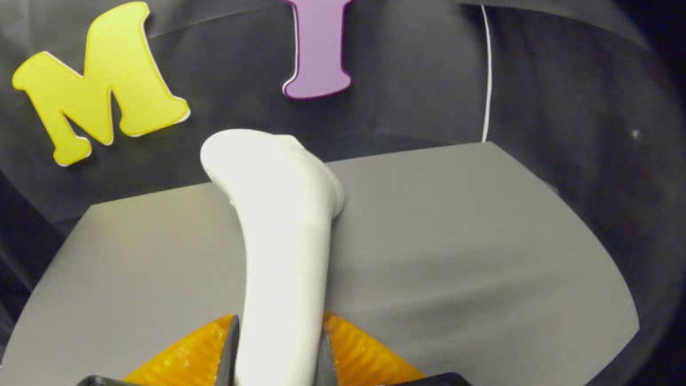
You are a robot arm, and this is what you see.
> From this vantage point, how far off is the grey tabletop seen at (465, 263)?
A: 82 cm
B: 172 cm
C: 39 cm
D: 19 cm
D
> Let me know the depth of pixel (106, 54).
A: 18 cm
B: 32 cm
B
> Depth estimate for pixel (387, 313), please.
A: 30 cm
B: 16 cm
C: 57 cm
D: 108 cm
B
> Which of pixel (335, 150) or pixel (245, 354) is the shorter distance from the camera?
A: pixel (335, 150)
B: pixel (245, 354)
B
> Pixel (241, 382) or pixel (131, 271): which one is farther away from the camera?
A: pixel (131, 271)
B: pixel (241, 382)
A
> Find out if pixel (71, 290) is farther than 10 cm from the camera
A: Yes
B: No
A
